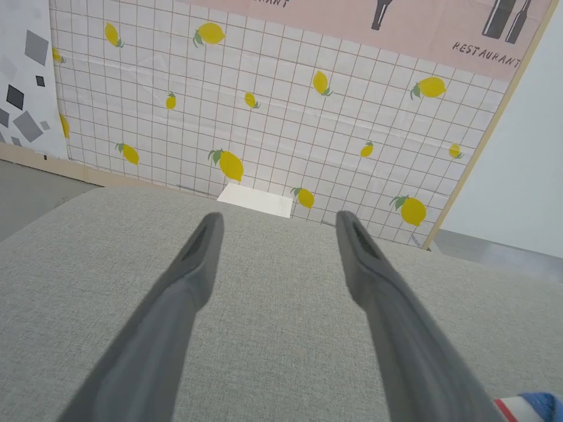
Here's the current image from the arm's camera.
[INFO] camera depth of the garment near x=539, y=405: 179 mm
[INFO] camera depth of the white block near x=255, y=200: 868 mm
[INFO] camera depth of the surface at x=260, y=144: 851 mm
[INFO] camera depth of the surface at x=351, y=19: 674 mm
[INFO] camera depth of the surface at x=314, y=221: 961 mm
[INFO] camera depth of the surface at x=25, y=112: 882 mm
